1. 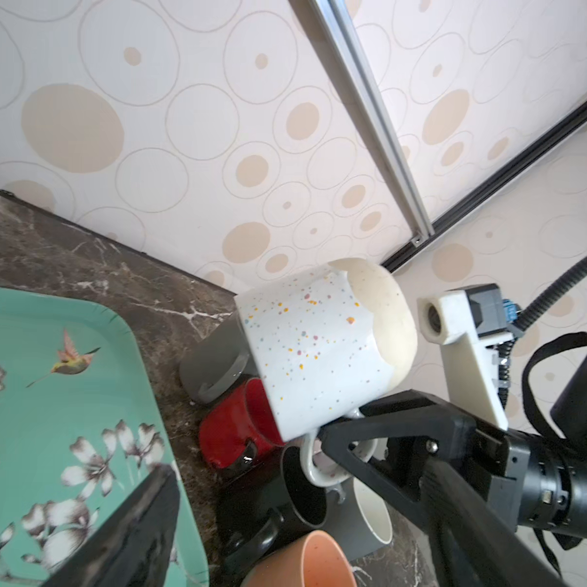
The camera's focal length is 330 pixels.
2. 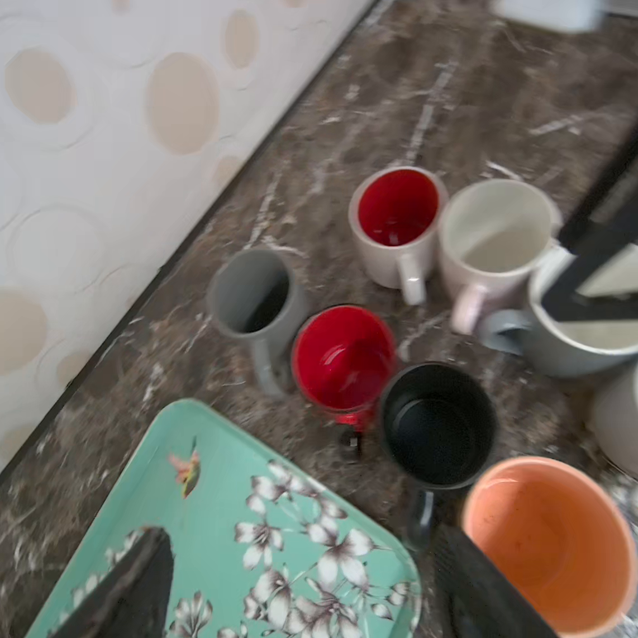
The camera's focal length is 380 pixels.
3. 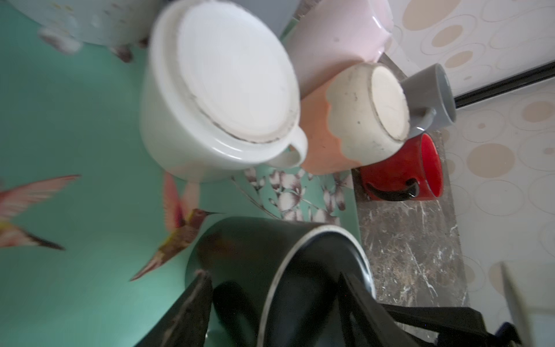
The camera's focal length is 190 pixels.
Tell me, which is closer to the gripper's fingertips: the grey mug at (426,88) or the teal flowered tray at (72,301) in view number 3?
The teal flowered tray.
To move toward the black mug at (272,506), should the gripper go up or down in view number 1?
Down.
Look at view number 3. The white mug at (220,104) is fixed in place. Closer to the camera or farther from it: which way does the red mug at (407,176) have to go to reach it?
Closer.
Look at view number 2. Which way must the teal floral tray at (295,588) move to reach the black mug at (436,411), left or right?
Right.
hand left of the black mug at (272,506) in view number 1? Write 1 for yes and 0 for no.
0
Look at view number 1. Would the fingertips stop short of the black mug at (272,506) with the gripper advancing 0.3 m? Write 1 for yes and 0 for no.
0
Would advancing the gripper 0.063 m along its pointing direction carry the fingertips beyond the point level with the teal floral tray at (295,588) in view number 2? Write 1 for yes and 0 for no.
0
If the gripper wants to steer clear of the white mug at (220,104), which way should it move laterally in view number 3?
Right.
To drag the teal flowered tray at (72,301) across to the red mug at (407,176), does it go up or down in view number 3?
Up.
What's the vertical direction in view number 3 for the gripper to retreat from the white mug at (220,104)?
Down.
